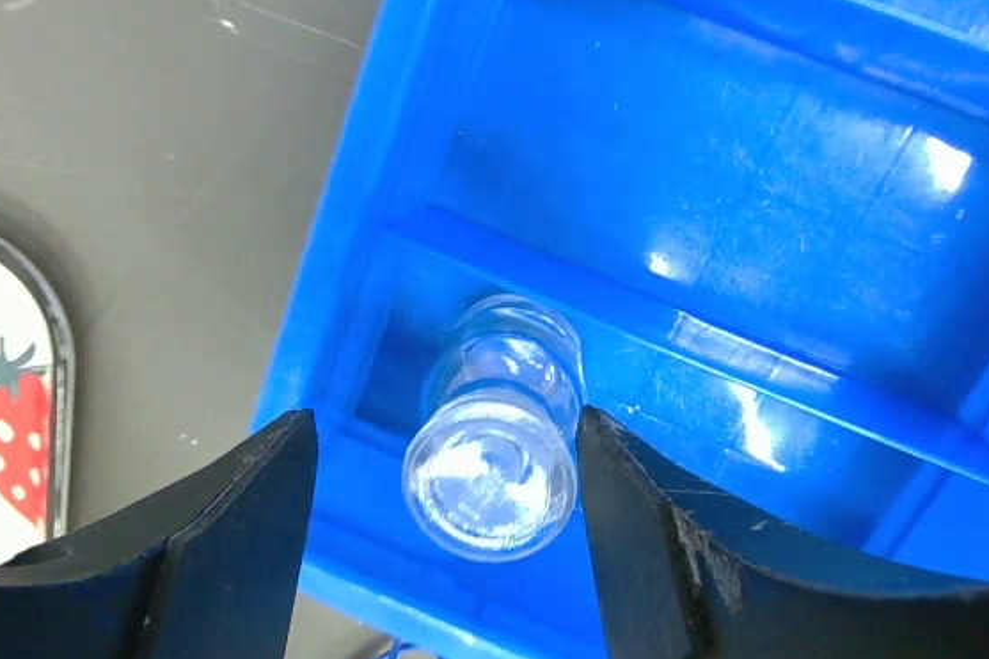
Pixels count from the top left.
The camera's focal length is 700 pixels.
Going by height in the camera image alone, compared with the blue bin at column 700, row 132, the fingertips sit lower.
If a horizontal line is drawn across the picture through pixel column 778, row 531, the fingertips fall above it.
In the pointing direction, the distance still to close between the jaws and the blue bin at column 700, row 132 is 100 millimeters.
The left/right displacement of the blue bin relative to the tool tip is 76 millimeters to the right.
